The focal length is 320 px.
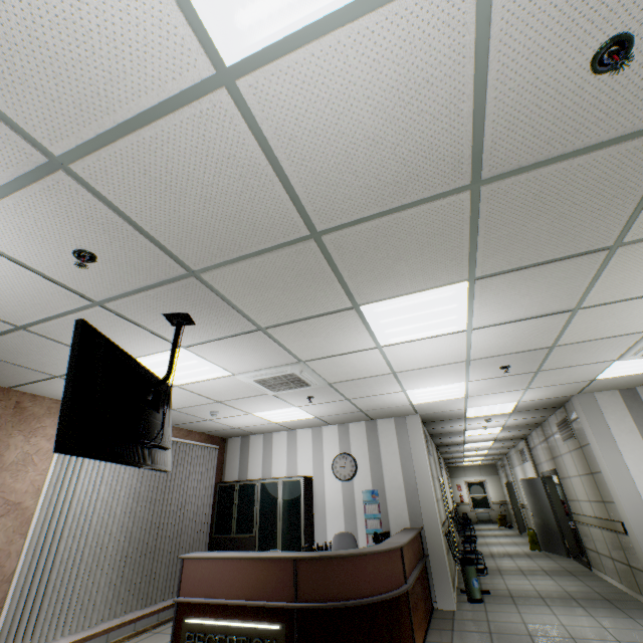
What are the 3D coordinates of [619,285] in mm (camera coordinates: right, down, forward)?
(2664, -319, 2875)

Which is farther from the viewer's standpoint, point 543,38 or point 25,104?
point 25,104

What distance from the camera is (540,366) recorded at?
15.4ft

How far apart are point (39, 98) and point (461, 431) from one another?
410 inches

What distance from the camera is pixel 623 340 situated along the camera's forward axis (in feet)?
13.0

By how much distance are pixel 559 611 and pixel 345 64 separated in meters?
7.84

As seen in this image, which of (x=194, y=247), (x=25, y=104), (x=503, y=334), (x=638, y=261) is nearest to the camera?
(x=25, y=104)

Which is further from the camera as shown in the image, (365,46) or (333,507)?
(333,507)

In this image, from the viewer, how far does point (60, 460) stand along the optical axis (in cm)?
475

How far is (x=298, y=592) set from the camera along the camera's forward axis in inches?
139

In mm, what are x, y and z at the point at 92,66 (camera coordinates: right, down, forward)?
(-912, -1016, 1282)

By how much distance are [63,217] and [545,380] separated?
6407 millimetres

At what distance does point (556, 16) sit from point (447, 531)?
901cm

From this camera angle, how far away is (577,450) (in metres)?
6.78

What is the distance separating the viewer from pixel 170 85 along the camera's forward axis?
1.35 meters

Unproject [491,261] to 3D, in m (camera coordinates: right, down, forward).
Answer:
(1.32, -0.46, 2.49)

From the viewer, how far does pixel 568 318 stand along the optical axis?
343 cm

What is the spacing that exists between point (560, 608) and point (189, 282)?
7599mm

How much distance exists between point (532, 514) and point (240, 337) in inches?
479

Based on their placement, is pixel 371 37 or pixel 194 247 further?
pixel 194 247

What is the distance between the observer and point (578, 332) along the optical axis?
370cm

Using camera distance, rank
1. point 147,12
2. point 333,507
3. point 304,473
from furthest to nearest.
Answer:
point 304,473
point 333,507
point 147,12

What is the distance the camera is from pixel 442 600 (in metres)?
5.59
